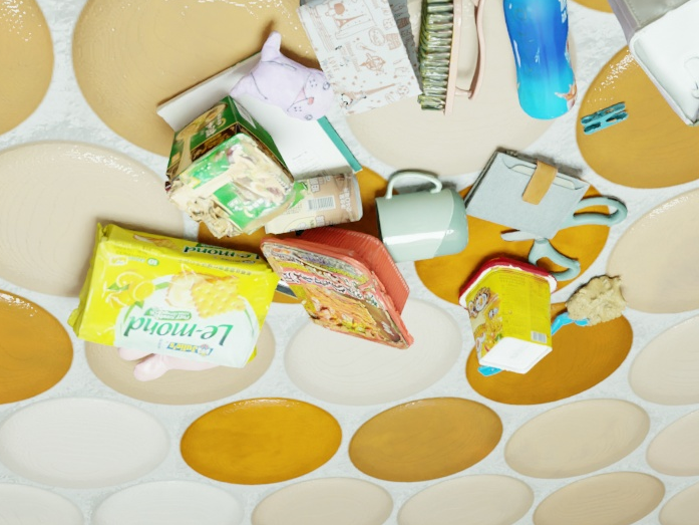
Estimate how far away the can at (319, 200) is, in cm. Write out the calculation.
Opposite edges: (264, 226), (362, 209)
Actual span ~ 11.8 cm
Span in pixels = sqrt((362 - 264)**2 + (226 - 209)**2) = 99 px
Focal length ~ 920 px
Distance = focal length * actual span / span in pixels = 920 * 11.8 / 99 = 109.7 cm
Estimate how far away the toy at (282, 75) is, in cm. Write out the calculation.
Opposite edges: (255, 65), (326, 113)
Actual span ~ 9.1 cm
Span in pixels = sqrt((326 - 255)**2 + (113 - 65)**2) = 86 px
Distance = focal length * actual span / span in pixels = 920 * 9.1 / 86 = 97.3 cm
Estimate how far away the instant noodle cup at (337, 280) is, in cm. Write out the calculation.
Opposite edges: (261, 252), (408, 291)
Actual span ~ 18.5 cm
Span in pixels = sqrt((408 - 261)**2 + (291 - 252)**2) = 152 px
Distance = focal length * actual span / span in pixels = 920 * 18.5 / 152 = 112.0 cm
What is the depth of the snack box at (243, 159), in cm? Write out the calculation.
Opposite edges: (188, 123), (262, 226)
Actual span ~ 13.7 cm
Span in pixels = sqrt((262 - 188)**2 + (226 - 123)**2) = 127 px
Distance = focal length * actual span / span in pixels = 920 * 13.7 / 127 = 99.2 cm
